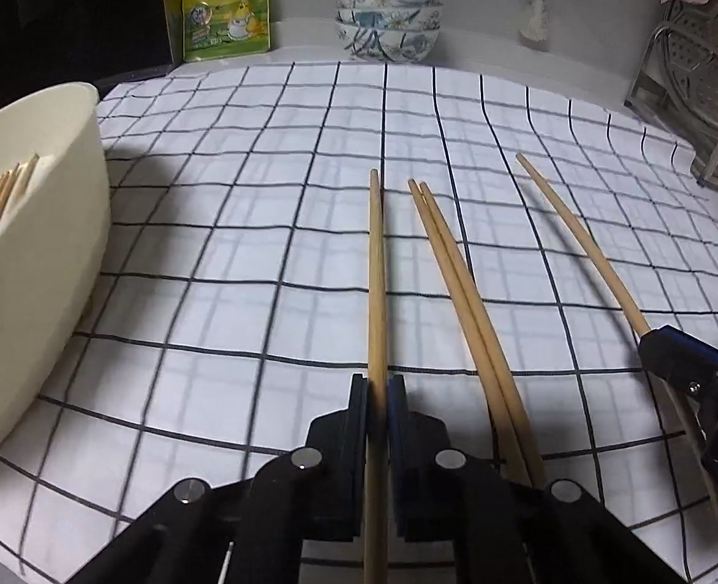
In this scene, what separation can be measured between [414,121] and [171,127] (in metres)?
0.21

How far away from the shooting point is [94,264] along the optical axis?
155 millimetres

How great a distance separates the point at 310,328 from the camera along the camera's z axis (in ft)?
0.53

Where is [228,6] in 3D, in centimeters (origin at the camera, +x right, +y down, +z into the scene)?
(-17.8, -37.5, 36.7)

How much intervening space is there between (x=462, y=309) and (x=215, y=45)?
47.5cm

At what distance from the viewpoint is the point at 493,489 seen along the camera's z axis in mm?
65

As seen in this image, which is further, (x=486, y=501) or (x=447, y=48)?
(x=447, y=48)

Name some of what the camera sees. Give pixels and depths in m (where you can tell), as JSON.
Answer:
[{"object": "cream tub", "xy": [9, 273]}, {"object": "yellow pouch", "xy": [228, 3], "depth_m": 0.365}, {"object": "checked cloth", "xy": [253, 225], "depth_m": 0.200}]

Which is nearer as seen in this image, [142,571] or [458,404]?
[142,571]

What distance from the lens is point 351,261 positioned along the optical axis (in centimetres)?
18.6

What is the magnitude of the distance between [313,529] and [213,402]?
0.09 metres

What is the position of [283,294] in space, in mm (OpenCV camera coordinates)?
(-35, 1, 171)

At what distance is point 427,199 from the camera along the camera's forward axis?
214 mm

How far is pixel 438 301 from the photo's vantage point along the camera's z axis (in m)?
0.17

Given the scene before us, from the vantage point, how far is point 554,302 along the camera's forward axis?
175mm

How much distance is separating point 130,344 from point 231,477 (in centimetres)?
8.0

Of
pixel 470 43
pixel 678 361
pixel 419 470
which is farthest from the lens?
pixel 470 43

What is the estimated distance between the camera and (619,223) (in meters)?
0.22
